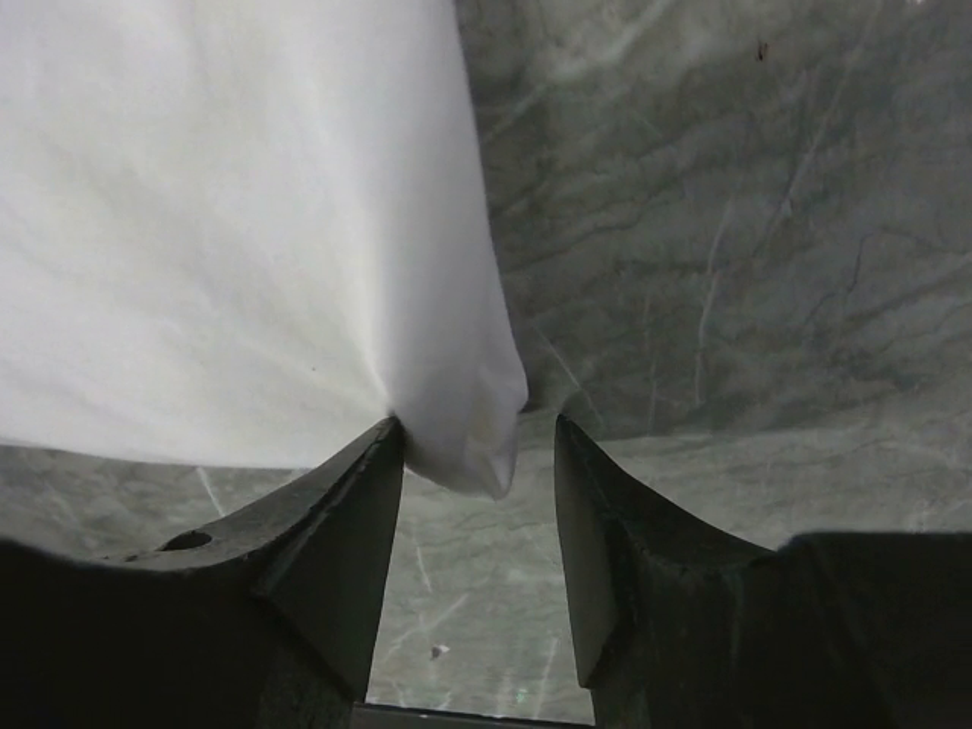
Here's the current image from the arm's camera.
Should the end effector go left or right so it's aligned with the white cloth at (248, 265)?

I'm going with left.

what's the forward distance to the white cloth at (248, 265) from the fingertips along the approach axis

Approximately 20 millimeters.

